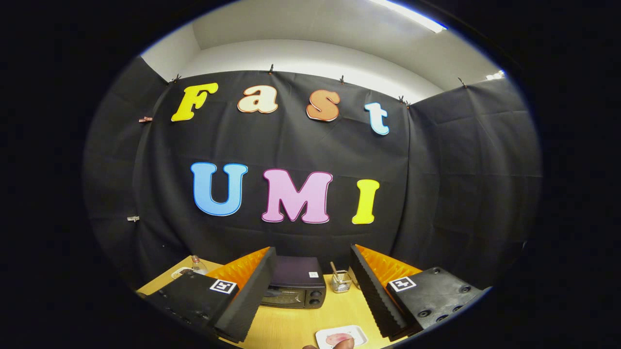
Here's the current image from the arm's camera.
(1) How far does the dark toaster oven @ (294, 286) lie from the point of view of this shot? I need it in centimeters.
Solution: ~38.3 cm.
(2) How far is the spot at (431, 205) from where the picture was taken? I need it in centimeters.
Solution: ~71.0 cm.
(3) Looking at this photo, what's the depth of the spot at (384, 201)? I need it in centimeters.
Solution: ~85.7 cm.
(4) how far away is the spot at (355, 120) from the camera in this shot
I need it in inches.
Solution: ~32.9 in.
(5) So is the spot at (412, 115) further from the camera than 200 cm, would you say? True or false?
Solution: False.
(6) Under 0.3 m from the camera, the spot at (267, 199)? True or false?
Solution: False.
